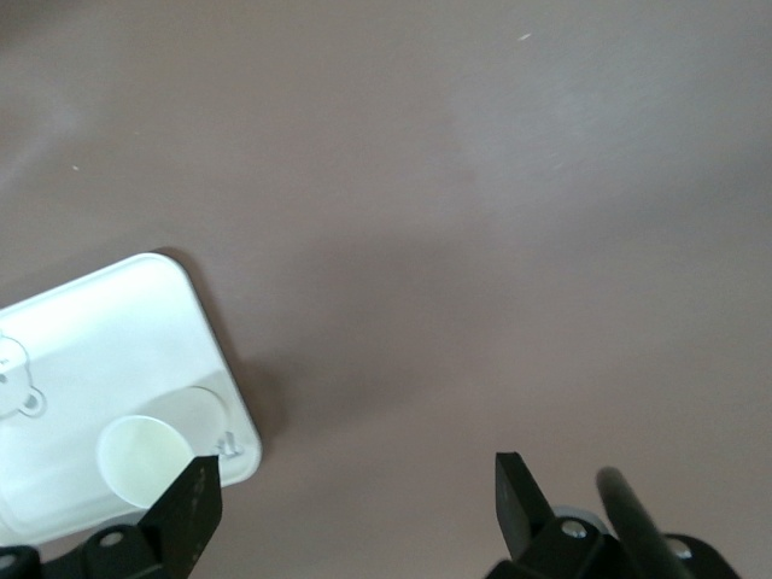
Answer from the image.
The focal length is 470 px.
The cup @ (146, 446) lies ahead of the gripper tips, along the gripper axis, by 25.3 centimetres.
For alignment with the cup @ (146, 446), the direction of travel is left.
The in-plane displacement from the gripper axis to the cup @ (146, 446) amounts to 20.9 centimetres left and 11.3 centimetres down.
